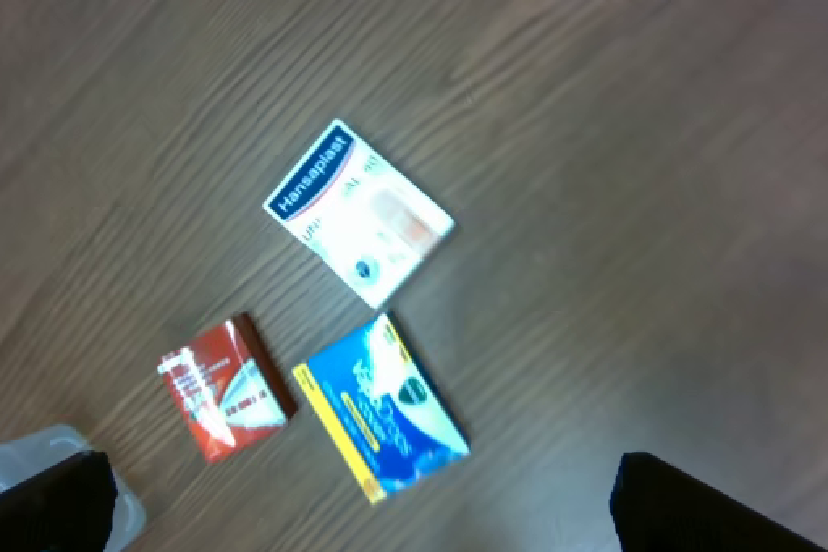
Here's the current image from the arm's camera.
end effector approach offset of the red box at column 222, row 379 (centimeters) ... 25.0
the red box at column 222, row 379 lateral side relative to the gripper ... left
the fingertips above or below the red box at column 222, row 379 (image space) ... below
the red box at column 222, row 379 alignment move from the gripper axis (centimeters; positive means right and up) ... (-10.0, -14.9)
